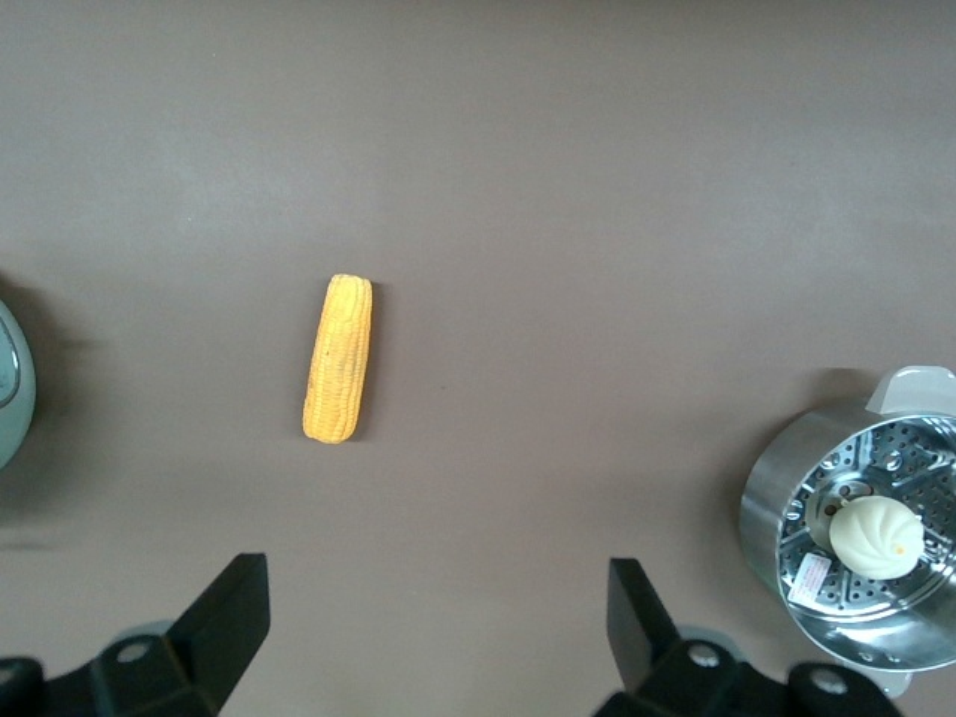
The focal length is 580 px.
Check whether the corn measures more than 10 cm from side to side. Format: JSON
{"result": false}
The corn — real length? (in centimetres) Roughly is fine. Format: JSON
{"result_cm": 15}
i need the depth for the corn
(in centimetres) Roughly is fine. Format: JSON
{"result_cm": 51}
